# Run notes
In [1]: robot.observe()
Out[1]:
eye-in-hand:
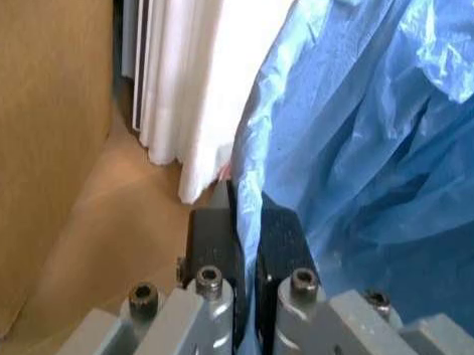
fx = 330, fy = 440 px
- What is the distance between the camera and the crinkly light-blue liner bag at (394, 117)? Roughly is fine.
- 20 centimetres
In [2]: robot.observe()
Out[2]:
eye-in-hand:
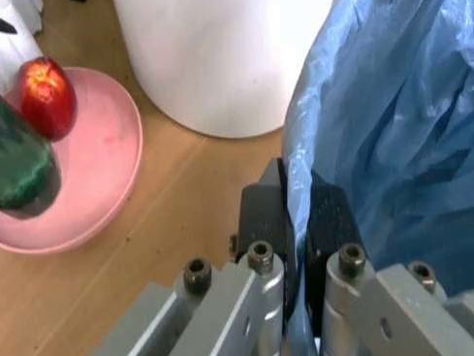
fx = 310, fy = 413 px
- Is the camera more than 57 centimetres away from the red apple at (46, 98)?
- no
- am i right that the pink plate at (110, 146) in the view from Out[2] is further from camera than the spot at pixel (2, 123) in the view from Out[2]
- yes
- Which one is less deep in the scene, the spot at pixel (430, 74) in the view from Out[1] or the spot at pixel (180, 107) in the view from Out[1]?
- the spot at pixel (430, 74) in the view from Out[1]
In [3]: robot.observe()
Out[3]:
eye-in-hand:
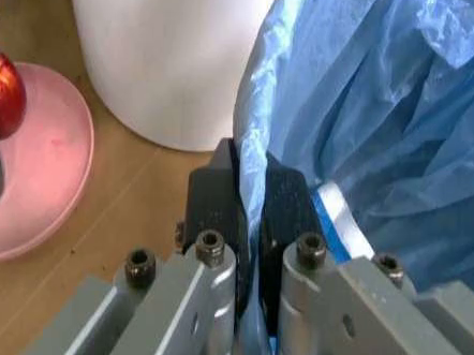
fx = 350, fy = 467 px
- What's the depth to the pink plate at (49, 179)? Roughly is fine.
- 42 centimetres
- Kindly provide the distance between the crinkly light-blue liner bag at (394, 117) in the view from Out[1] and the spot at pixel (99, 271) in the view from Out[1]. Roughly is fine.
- 42 centimetres
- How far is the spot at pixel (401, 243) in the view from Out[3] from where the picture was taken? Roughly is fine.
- 28 centimetres
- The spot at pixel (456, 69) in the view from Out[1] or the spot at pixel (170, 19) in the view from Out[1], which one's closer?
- the spot at pixel (456, 69) in the view from Out[1]
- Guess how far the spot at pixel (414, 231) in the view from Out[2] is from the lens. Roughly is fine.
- 25 centimetres
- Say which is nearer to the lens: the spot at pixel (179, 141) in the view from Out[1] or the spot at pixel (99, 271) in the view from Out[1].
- the spot at pixel (99, 271) in the view from Out[1]
